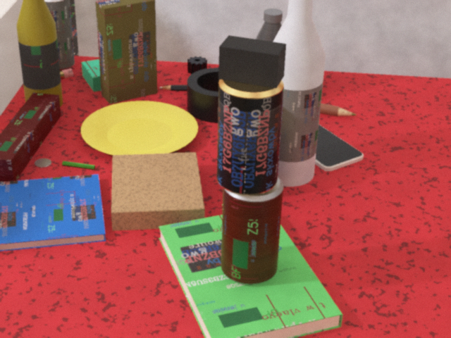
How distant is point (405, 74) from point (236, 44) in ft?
3.36

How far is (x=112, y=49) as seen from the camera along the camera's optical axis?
127.8 cm

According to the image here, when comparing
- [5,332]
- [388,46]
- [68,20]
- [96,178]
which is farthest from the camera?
[388,46]

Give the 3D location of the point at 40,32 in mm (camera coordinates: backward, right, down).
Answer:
(-1226, -284, -209)

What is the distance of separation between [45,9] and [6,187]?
0.31m

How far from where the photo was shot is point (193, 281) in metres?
0.92

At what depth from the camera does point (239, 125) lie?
2.627 ft

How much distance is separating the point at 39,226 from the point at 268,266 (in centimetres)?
30.6

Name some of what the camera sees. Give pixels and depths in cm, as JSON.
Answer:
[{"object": "box", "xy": [251, 61], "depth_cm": 78.5}]

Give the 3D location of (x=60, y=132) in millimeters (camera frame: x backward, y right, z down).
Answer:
(-1241, -257, -57)

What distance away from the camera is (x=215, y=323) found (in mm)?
857

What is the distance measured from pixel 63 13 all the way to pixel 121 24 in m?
0.16

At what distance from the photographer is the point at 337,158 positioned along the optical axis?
3.861ft

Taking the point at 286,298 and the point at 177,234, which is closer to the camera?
the point at 286,298

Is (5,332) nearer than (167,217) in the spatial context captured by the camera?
Yes

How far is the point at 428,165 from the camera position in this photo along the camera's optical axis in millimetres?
1184

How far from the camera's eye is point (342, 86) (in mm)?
1404

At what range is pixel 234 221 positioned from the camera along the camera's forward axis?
869 millimetres
